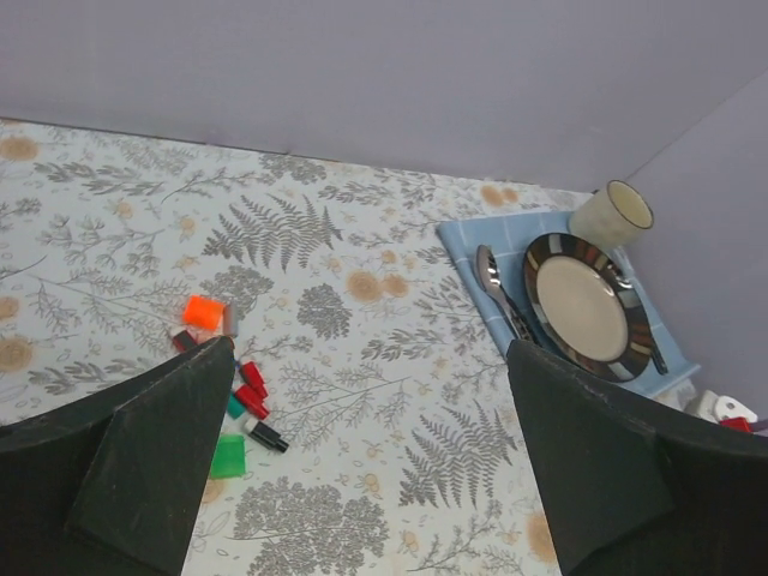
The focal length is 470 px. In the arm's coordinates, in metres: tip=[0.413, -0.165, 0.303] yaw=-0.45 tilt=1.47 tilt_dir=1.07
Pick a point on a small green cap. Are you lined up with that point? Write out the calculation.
Small green cap: pixel (228, 465)
Where the gripper would land if lowered straight down: (216, 496)
Offset right in the image ~ 0.002 m
Offset up in the image ~ 0.021 m
Image right, in the arm's axes = (cos(yaw), sin(yaw)) = (cos(-0.45), sin(-0.45)) = (0.900, -0.435)
Image up, in the arm's axes = (-sin(yaw), cos(yaw)) = (0.435, 0.900)
Move = offset right * image right + offset up * image up = 0.002 * (0.900, -0.435) + 0.021 * (0.435, 0.900) = (0.011, 0.018) m
Target = tip + move = (0.413, -0.165) + (0.011, 0.018) = (0.424, -0.147) m
Length of the move = sqrt(0.011**2 + 0.018**2) = 0.021 m
Lined up (within 0.02 m)? 0.021 >= 0.02, so no
